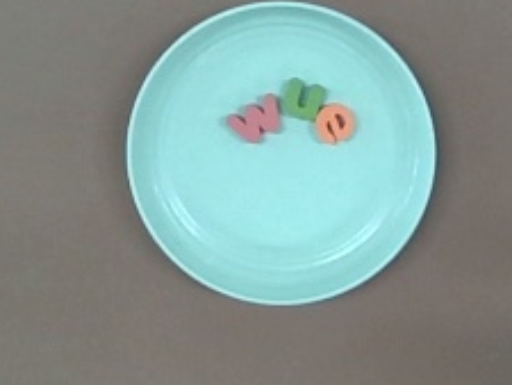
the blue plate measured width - 19.9 cm
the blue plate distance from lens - 59.7 cm
